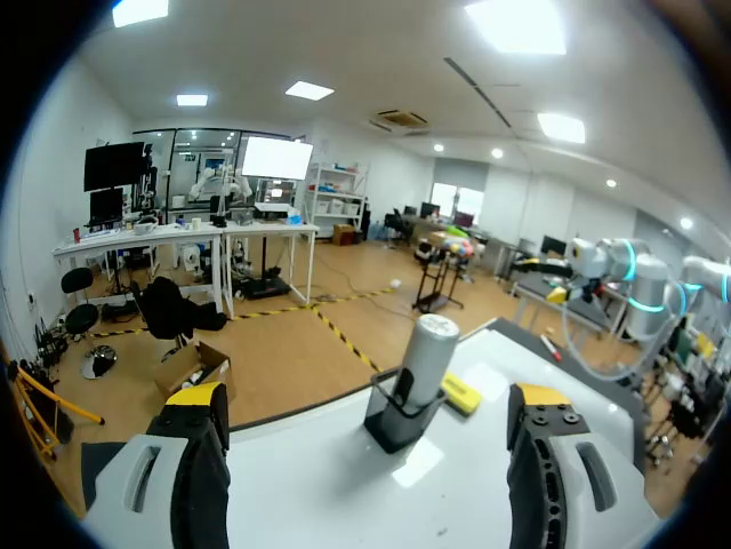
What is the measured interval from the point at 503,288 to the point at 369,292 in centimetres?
273.7

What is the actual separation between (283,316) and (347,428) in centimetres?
180.3

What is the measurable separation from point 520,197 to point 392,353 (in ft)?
13.982

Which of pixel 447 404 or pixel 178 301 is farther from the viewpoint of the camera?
pixel 178 301

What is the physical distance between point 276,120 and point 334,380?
17.147 feet

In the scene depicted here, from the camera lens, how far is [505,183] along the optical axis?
4182mm

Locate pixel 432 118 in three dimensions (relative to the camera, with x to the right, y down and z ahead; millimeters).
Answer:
(998, -2689, 3204)

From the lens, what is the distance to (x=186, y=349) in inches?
38.45

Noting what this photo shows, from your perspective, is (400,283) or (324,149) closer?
(400,283)

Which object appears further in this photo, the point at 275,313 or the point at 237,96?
the point at 237,96

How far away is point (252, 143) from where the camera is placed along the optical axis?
5.244 ft

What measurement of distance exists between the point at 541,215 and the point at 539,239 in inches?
18.89

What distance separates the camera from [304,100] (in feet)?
9.894

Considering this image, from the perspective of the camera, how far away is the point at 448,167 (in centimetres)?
511.0

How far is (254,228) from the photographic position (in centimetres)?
163.0

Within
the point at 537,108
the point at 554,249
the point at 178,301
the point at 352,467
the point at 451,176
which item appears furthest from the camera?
the point at 451,176

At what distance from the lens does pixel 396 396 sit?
257 millimetres

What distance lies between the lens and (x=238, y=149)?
4.134 m

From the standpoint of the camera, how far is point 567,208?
3.286 m

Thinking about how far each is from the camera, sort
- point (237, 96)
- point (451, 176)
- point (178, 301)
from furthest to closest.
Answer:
point (451, 176) > point (237, 96) > point (178, 301)

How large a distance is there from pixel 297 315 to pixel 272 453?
186.8 centimetres

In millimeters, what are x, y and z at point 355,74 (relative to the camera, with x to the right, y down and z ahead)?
(-188, -2534, 2135)

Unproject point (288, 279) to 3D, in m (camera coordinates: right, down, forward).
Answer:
(-0.971, -0.039, 2.729)
